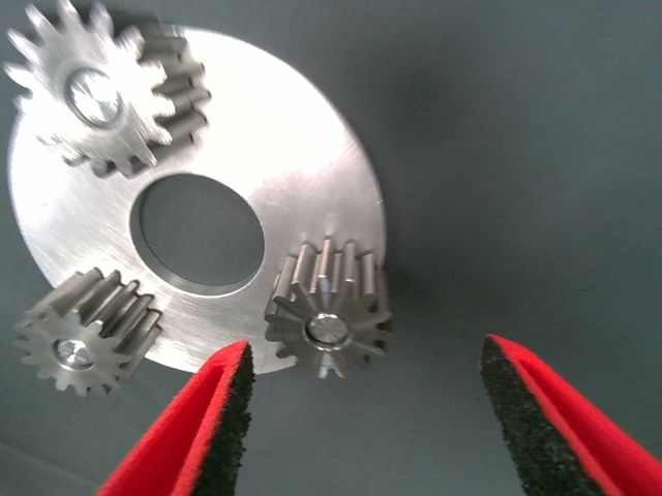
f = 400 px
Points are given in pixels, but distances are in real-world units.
So how far is the spot at 600,178 from the spot at 303,446? Answer: 18.5 cm
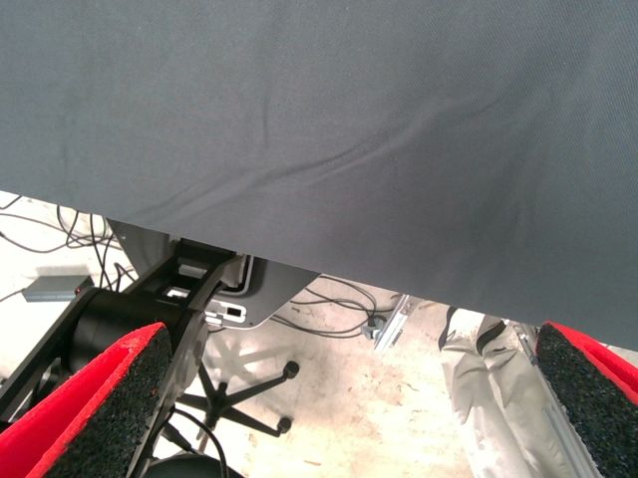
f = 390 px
So how far is the spot at 315,255 from the spot at 438,206? Answer: 8.4 cm
